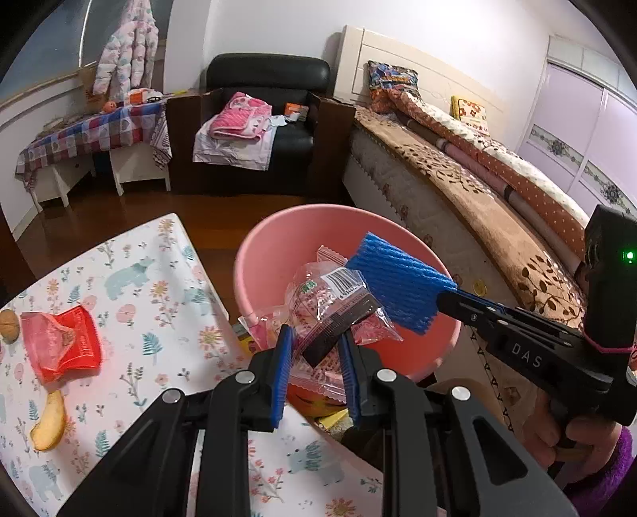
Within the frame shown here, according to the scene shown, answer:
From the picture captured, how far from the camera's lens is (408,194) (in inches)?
28.23

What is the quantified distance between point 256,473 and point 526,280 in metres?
0.504

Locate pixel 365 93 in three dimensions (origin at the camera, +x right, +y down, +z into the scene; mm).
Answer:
(337, -1213, 1341)

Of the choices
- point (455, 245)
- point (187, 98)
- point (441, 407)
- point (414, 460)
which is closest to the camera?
point (414, 460)

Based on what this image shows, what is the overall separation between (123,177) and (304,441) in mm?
1556

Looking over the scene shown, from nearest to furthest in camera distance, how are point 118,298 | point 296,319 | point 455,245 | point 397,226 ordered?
point 296,319 → point 118,298 → point 397,226 → point 455,245

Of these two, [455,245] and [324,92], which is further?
[324,92]

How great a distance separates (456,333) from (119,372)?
0.295 metres

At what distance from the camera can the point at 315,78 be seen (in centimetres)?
121.2

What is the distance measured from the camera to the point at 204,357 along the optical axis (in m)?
0.173

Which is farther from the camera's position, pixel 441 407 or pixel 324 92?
pixel 324 92

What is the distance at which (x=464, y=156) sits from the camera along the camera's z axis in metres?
0.728

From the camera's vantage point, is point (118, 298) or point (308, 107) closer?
point (118, 298)

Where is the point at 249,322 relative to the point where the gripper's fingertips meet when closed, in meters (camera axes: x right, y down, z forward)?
(-0.047, 0.002, 0.033)

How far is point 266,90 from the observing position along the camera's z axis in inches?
46.16

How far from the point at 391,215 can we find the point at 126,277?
800 mm

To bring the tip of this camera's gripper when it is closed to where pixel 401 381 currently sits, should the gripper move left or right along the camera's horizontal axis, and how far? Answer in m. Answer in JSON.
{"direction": "right", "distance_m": 0.029}

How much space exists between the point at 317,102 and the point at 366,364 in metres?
1.206

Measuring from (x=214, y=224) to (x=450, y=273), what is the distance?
3.116ft

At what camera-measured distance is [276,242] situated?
0.267 meters

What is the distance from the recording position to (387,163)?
2.688 feet

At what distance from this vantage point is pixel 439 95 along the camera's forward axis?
4.469ft

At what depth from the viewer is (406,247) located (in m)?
0.289

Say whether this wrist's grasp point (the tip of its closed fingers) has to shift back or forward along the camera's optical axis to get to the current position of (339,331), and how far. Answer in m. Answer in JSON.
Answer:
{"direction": "back", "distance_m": 0.019}

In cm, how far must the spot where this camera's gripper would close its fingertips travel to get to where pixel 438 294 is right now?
10.5

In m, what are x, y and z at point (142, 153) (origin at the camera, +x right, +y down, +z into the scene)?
(-0.918, -0.617, 0.946)

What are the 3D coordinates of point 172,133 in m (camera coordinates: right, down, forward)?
(-0.675, -0.645, 0.877)
